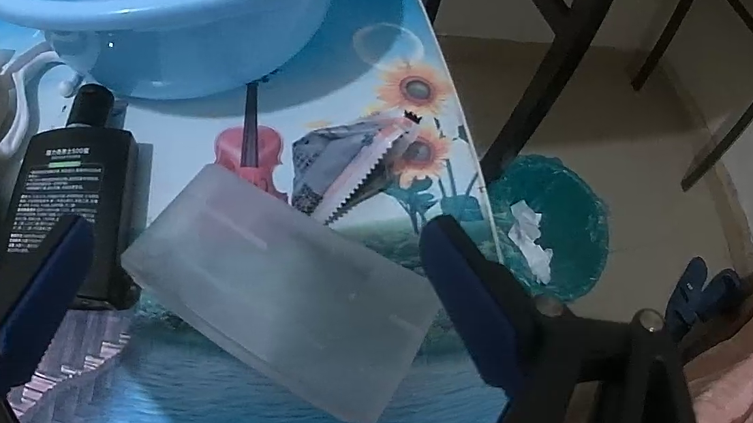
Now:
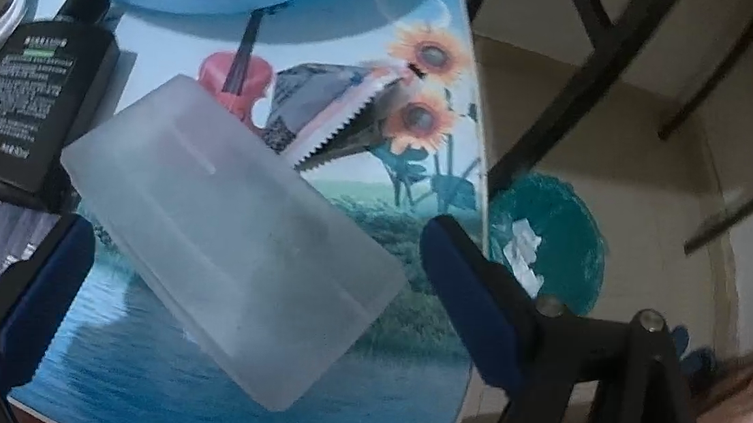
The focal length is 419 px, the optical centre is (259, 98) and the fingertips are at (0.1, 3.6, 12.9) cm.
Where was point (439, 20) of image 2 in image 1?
[414, 52]
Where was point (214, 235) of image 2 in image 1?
[281, 301]
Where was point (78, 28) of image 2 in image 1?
[94, 133]
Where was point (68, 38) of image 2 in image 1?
[90, 145]
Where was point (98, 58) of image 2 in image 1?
[123, 159]
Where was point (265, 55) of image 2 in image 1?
[270, 123]
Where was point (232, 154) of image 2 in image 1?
[274, 227]
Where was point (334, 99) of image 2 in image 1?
[351, 161]
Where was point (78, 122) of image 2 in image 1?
[122, 222]
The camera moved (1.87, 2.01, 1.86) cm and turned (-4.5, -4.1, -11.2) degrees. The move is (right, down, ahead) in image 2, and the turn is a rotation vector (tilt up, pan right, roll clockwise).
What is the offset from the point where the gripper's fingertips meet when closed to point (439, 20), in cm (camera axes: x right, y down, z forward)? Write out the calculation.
Same point in image 1: (414, 52)
Lens distortion: too large to triangulate
Depth ≈ 23.7 cm
Right of the camera ≈ 11.1 cm
Down from the camera ≈ -4.8 cm
From the fingertips = (right, down, depth) − fingertips = (11.1, -4.8, 23.7) − (0.1, 3.6, 12.9) = (11.0, -8.4, 10.8) cm
Between the fingers? no
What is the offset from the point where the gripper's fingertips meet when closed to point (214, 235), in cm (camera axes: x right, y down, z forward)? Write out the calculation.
Same point in image 1: (281, 301)
Lens distortion: significant, but it mostly cancels in the depth
Corrected for the turn = (281, 301) rotated by (4.5, 4.1, 11.2) degrees = (274, 266)
Disparity in x = 274 − 214 = 60 px
Pixels from centre = 274 − 259 = 15 px
Depth = (focal length × move right − pixels from centre × move ahead) / disparity = (419 × 1.87 − 15 × 1.86) / 60 = (783.53 − 27.9) / 60 = 755.63 / 60 = 12.6 cm
Right of the camera ≈ -1.4 cm
Down from the camera ≈ 4.3 cm
From the fingertips = (right, down, depth) − fingertips = (-1.4, 4.3, 12.6) − (0.1, 3.6, 12.9) = (-1.5, 0.7, -0.3) cm
Between the fingers? yes
